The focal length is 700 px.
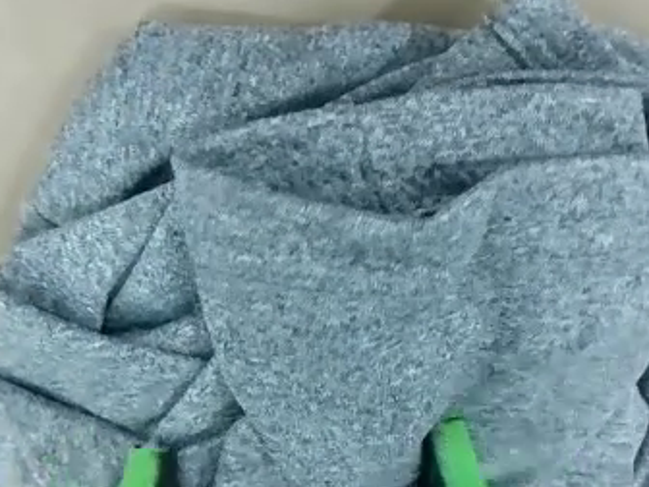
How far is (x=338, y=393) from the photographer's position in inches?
4.65

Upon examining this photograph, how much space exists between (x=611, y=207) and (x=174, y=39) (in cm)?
8.0

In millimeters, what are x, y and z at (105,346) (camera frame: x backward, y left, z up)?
(-126, 41, -19)

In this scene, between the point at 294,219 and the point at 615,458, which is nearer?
the point at 294,219

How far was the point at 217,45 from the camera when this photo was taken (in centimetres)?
12.0

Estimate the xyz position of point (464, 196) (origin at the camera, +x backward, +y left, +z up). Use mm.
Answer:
(-105, -21, 7)

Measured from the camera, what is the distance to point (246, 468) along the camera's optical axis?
13.3cm

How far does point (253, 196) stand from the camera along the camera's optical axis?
0.11 metres

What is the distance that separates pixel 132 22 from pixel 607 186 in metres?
0.09

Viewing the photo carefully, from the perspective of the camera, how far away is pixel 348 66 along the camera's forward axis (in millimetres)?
120

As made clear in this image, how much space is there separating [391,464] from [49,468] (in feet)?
0.25

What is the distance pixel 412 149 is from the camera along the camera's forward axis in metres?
0.11

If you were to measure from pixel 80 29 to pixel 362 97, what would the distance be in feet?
0.19

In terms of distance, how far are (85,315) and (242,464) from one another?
1.64 inches

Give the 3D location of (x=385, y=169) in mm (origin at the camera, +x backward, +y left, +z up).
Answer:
(-110, -9, 12)

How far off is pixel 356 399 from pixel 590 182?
5.3 centimetres

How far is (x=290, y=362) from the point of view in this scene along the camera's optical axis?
116mm

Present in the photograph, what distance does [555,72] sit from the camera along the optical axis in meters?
0.11

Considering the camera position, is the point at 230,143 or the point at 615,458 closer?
the point at 230,143

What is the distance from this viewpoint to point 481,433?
131 mm

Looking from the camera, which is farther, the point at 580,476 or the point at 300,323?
the point at 580,476
